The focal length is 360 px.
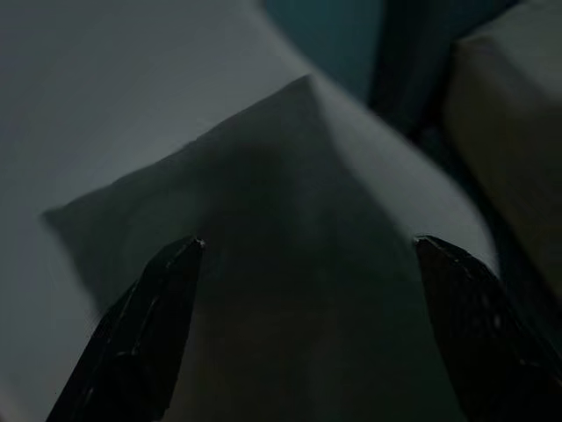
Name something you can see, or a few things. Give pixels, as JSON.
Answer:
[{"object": "pillow", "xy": [264, 265]}]

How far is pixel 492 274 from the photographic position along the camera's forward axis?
82 millimetres

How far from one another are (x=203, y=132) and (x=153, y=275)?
273 mm

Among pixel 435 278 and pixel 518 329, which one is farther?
pixel 435 278

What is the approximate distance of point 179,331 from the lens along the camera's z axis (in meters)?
0.090

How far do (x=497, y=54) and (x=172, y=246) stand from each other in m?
0.493

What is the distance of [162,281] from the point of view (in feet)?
0.269

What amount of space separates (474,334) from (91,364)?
79 mm

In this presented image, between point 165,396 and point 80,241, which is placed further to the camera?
point 80,241

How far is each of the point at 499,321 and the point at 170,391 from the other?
0.244ft

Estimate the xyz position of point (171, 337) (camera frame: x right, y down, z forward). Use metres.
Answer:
(-0.026, 0.031, 0.084)

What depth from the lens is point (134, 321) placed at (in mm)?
73

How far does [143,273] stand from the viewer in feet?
0.285

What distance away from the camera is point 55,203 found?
333 millimetres

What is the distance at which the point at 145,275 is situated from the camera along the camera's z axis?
8.5cm

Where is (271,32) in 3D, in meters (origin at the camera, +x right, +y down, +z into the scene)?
(-0.010, -0.171, 0.346)

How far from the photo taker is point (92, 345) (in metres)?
0.069

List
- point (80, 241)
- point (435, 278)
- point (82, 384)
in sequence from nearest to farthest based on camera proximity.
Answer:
1. point (82, 384)
2. point (435, 278)
3. point (80, 241)
